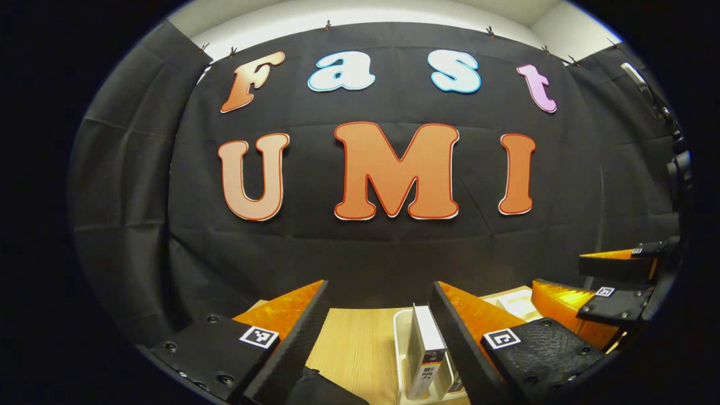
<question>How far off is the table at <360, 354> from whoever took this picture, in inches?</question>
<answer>16.5 inches</answer>
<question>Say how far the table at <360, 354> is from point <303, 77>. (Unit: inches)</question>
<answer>37.4 inches</answer>
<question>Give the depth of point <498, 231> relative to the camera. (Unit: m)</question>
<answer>0.571 metres</answer>
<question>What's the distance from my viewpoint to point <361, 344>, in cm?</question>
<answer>46.3 centimetres</answer>
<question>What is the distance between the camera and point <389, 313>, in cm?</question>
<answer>62.3 centimetres</answer>
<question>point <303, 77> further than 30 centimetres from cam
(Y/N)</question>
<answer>Y</answer>
